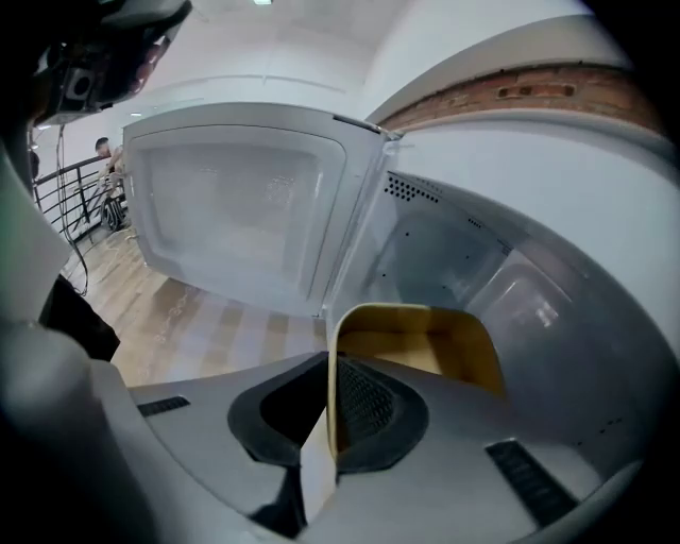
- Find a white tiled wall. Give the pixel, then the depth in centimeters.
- Not in the image
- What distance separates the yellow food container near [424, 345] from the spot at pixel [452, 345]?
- 3.0 centimeters
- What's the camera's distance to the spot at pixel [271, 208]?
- 19.5 centimeters
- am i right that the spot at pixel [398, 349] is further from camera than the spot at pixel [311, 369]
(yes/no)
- Yes
